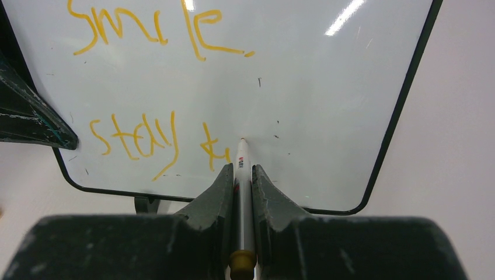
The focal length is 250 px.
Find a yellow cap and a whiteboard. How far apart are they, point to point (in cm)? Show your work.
Yellow cap: pixel (243, 256), depth: about 7.8 cm
Whiteboard: pixel (181, 77), depth: about 20.7 cm
Difference across the image: about 10.2 cm
Depth difference = 20.7 - 7.8 = 12.9 cm
Distance = sqrt(difference across the image^2 + depth difference^2) = sqrt(10.2^2 + 12.9^2) = 16.4 cm
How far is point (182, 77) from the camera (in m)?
0.207
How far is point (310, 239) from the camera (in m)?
0.035
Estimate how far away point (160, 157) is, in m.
0.249
